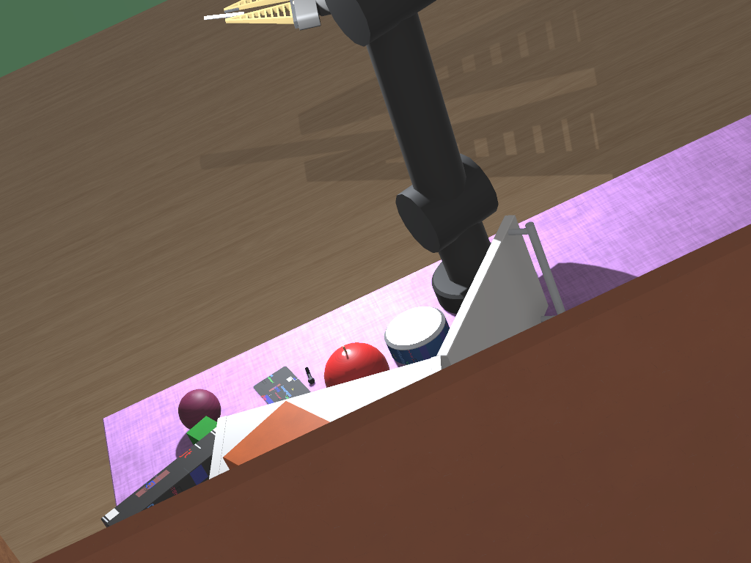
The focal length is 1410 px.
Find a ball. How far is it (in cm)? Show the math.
Location: (198, 407)
Edge pixels: (178, 413), (219, 402)
Apparent span = sqrt((219 - 178)^2 + (413 - 402)^2) = 42 px
Actual span: about 5.6 cm
Depth = focal length * actual span / apparent span = 1410 * 5.6 / 42 = 188.0 cm
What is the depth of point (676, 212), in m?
1.892
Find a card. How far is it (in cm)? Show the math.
Location: (280, 386)
Edge pixels: (264, 400), (298, 378)
Apparent span = sqrt((298 - 264)^2 + (400 - 378)^2) = 40 px
Actual span: about 5.3 cm
Depth = focal length * actual span / apparent span = 1410 * 5.3 / 40 = 186.8 cm
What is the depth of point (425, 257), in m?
3.716
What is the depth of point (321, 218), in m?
4.065
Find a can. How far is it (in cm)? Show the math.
Location: (416, 334)
Edge pixels: (388, 347), (447, 322)
Apparent span = sqrt((447 - 388)^2 + (347 - 322)^2) = 64 px
Actual span: about 8.3 cm
Depth = focal length * actual span / apparent span = 1410 * 8.3 / 64 = 182.9 cm
